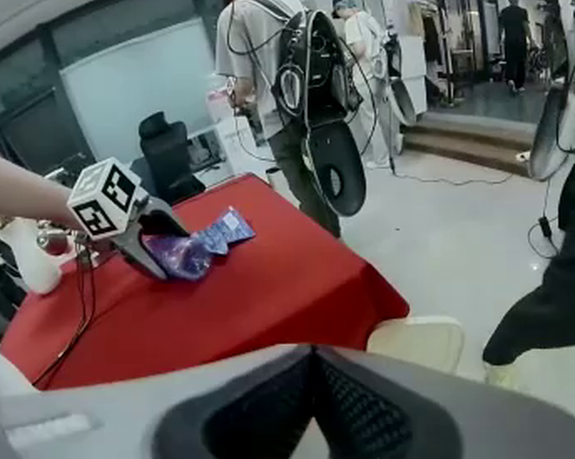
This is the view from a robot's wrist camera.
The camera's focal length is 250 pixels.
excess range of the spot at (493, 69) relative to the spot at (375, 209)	218 cm
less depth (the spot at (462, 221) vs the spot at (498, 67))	The spot at (462, 221)
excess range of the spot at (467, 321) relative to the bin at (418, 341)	50 cm
